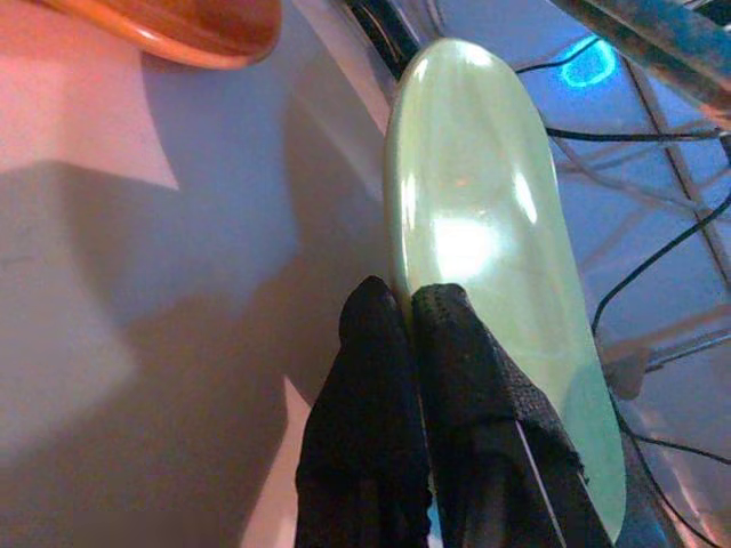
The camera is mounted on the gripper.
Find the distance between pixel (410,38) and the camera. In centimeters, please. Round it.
That's 45 centimeters.
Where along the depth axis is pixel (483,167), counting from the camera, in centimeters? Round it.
That's 18 centimeters.
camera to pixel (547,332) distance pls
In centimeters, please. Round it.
Looks like 20 centimeters.
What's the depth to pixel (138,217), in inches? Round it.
Close to 4 inches.
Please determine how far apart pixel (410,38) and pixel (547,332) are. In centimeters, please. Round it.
approx 36 centimeters
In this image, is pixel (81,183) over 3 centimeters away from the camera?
yep
